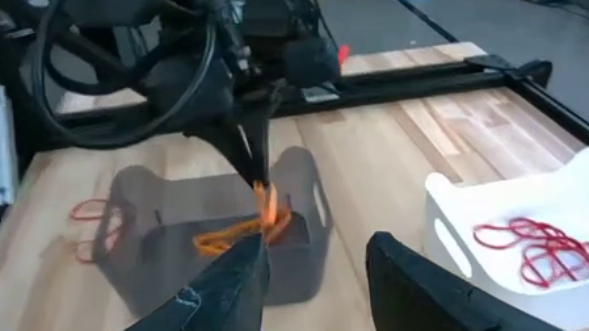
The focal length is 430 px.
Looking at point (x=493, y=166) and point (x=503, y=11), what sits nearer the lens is point (x=493, y=166).
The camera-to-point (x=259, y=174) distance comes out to 35.9cm.
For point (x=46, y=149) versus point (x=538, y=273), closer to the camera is point (x=538, y=273).
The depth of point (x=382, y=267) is 9.2cm.
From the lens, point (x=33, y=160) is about 58.3cm away.
